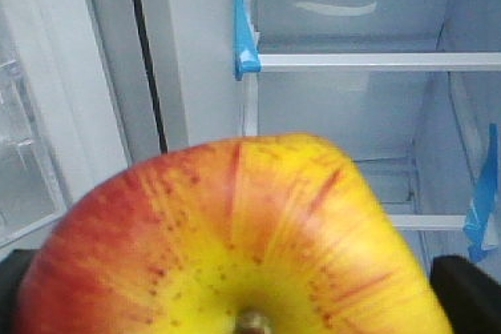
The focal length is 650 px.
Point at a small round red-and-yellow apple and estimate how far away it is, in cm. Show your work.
Pixel: (237, 290)
Edge pixels: (19, 305), (439, 305)
Size in pixels = 439 − 19 = 420 px
True size ≈ 6.0 cm
Depth = focal length × true size / size in pixels = 650 × 6.0 / 420 = 9.3 cm
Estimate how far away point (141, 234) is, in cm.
9.4
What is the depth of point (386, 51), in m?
1.007
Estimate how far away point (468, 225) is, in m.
0.763
